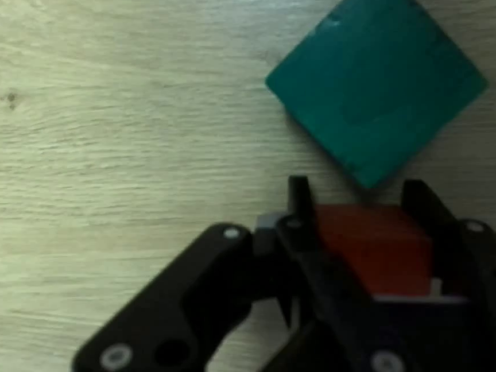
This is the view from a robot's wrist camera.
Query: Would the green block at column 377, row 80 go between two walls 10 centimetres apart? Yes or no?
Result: yes
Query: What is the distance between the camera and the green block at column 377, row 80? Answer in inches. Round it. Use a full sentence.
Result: The green block at column 377, row 80 is at a depth of 5 inches.
